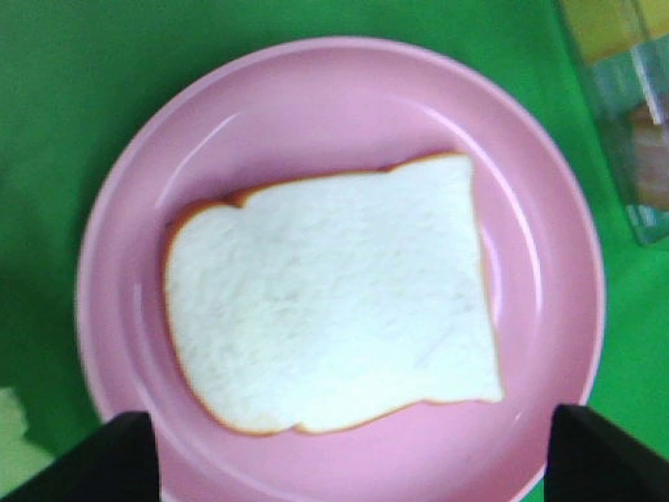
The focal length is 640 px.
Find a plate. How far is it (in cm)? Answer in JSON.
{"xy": [132, 235], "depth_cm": 23.1}
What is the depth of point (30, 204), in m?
0.234
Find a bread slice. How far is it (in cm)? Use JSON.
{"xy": [334, 292], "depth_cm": 24.3}
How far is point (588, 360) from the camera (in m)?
0.279
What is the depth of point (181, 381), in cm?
24.4
